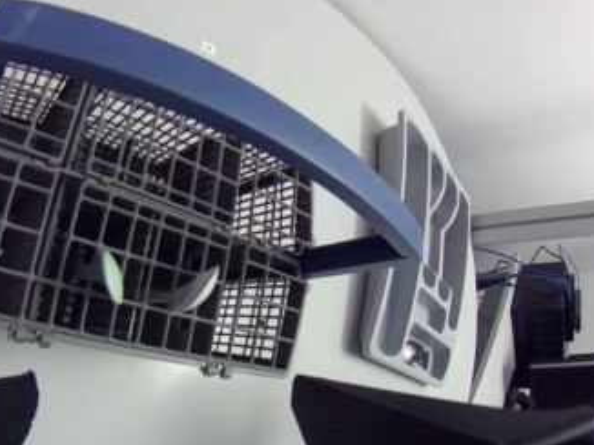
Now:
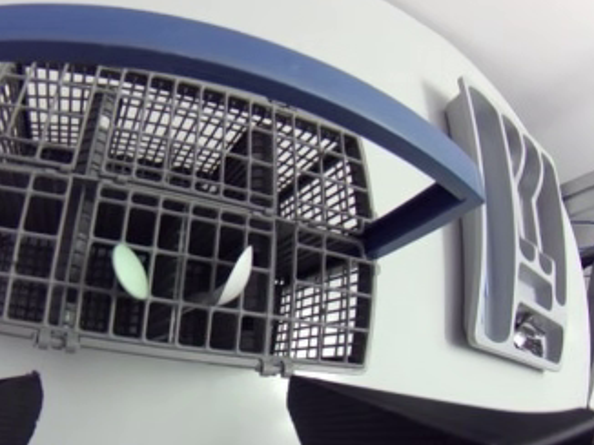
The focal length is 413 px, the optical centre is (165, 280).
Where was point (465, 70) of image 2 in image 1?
[404, 101]
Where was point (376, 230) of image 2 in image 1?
[314, 255]
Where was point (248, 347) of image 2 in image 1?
[194, 349]
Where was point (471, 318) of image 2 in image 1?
[367, 332]
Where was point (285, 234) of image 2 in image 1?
[237, 249]
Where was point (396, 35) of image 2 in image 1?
[348, 58]
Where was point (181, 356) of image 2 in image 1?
[141, 355]
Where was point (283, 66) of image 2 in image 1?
[312, 144]
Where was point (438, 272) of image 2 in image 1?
[343, 289]
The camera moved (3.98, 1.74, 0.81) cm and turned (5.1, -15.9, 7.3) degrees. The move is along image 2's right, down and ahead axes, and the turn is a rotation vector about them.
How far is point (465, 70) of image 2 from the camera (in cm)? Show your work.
Match in image 1: (404, 101)
Lens distortion: too large to triangulate
Depth by eye ≈ 50.9 cm
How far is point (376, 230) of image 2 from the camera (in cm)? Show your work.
Match in image 1: (314, 255)
Lens distortion: too large to triangulate
Depth by eye ≈ 19.9 cm
